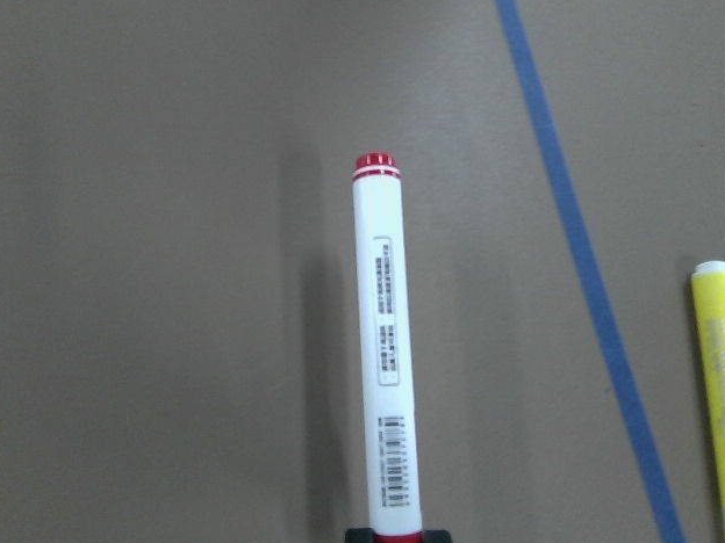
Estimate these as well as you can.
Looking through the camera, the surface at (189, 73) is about 23 centimetres away.
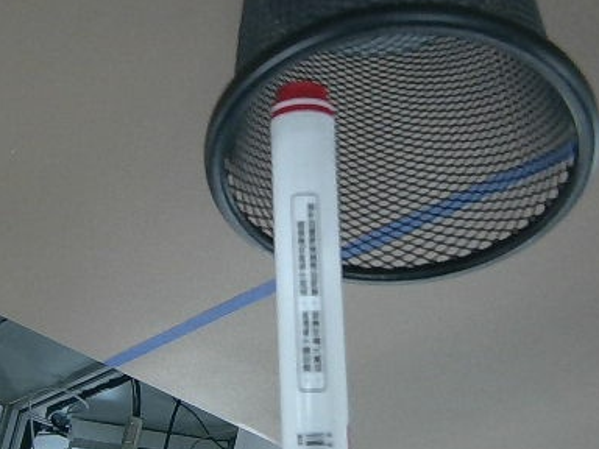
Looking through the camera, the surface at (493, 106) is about 20 centimetres away.
